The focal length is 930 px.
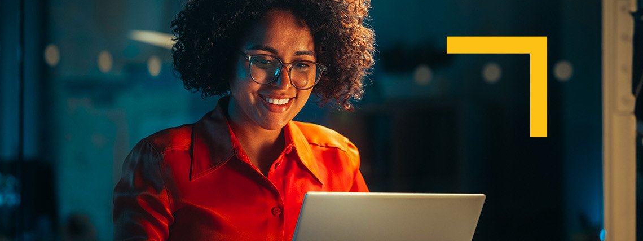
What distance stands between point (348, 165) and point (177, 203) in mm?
569

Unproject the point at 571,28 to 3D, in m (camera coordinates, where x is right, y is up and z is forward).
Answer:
(0.88, 0.33, 3.33)

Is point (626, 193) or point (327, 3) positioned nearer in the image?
point (327, 3)

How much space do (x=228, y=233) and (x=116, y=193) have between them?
0.32 meters

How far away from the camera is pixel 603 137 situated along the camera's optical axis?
3336 mm

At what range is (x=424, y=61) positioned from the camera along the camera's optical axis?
10.6 feet

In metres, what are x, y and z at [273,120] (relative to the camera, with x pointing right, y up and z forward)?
(-0.13, 0.00, 2.49)

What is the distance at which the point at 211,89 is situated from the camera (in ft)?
8.74

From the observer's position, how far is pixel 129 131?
10.3 feet

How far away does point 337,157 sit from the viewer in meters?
2.66

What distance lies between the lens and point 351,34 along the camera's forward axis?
271 centimetres

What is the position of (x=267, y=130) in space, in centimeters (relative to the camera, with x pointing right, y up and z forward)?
(-15, -3, 251)

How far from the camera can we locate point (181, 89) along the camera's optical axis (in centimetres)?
304

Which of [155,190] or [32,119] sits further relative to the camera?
[32,119]

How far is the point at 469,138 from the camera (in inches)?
131

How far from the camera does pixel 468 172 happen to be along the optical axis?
330cm

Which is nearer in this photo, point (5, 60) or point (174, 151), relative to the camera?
point (174, 151)

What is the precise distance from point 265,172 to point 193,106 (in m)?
0.64

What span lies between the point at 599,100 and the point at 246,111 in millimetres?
1462

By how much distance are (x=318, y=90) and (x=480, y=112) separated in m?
0.77

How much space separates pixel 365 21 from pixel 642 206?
4.02 feet
